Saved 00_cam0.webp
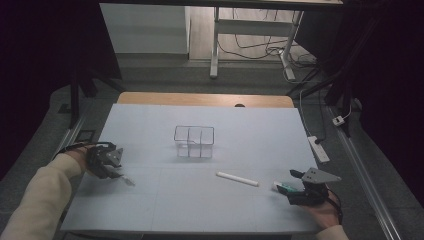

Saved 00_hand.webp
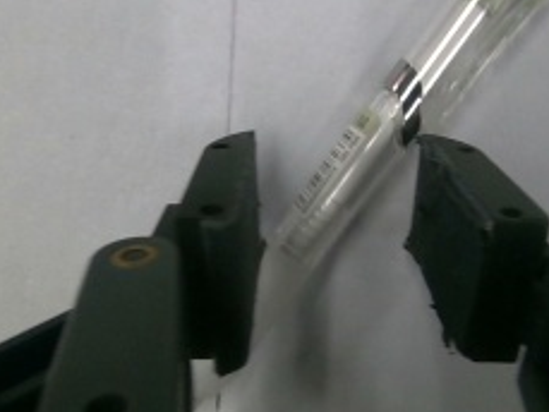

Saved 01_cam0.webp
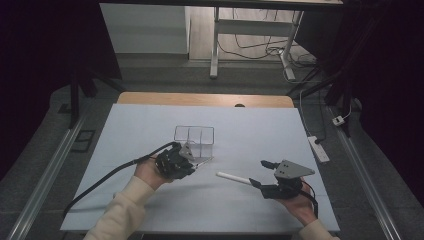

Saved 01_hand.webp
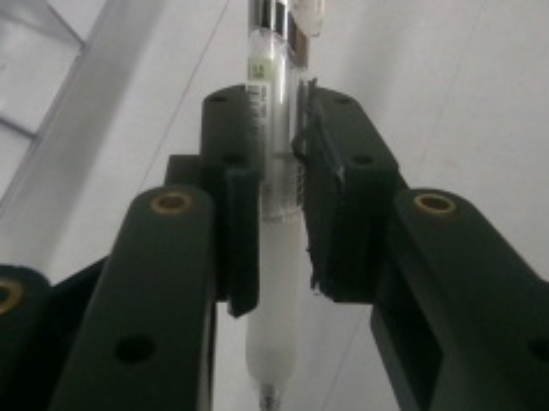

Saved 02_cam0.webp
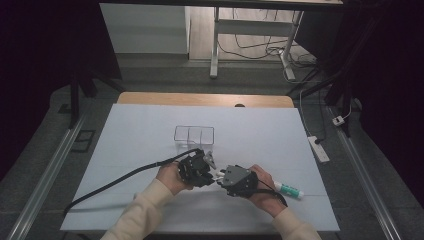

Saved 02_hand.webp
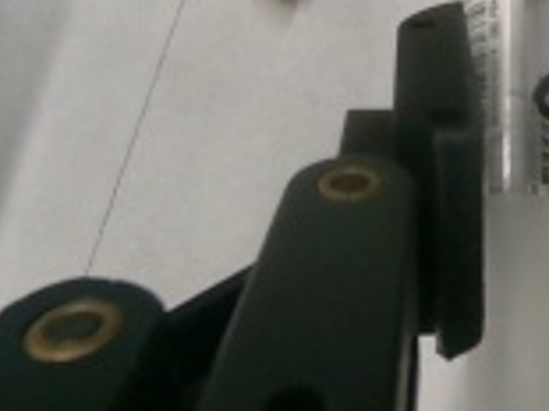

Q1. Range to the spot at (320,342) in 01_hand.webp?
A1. approx. 18.1 cm

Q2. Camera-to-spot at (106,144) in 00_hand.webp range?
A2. approx. 11.4 cm

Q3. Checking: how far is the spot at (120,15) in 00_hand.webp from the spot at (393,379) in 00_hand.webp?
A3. approx. 9.7 cm

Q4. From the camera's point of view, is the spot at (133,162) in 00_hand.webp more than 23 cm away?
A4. no

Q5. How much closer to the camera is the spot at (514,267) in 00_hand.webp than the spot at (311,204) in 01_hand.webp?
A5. 2.7 cm

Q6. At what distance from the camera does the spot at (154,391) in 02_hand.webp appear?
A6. approx. 6.9 cm

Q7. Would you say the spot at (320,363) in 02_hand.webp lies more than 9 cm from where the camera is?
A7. no

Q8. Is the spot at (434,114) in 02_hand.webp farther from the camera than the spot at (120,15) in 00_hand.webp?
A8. no

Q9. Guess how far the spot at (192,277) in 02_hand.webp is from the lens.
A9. approx. 17.5 cm

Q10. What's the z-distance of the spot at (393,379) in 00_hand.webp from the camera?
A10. approx. 11.4 cm

